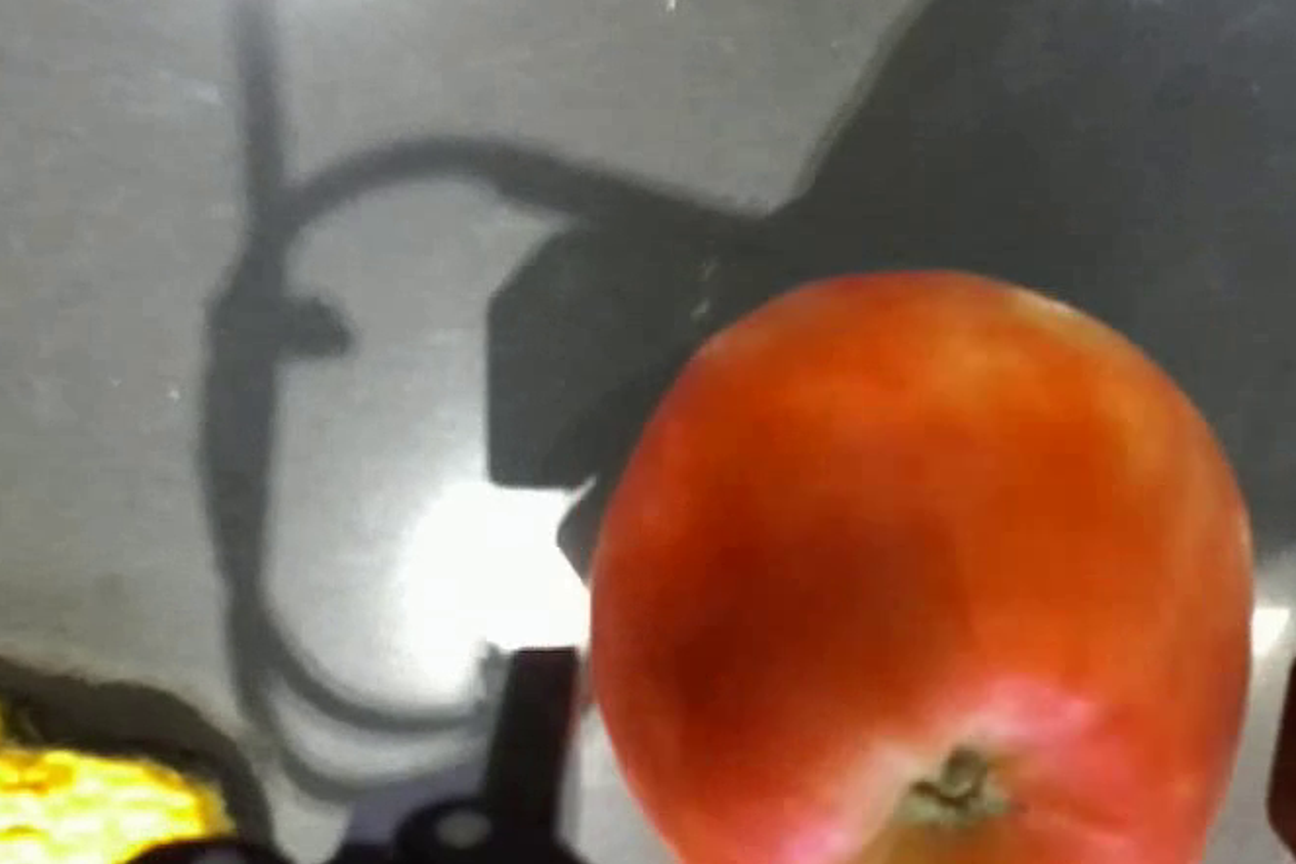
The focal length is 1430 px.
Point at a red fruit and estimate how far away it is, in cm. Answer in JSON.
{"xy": [921, 618], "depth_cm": 14.2}
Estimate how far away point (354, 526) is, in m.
0.23
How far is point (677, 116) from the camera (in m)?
0.21
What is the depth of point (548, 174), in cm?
21.6
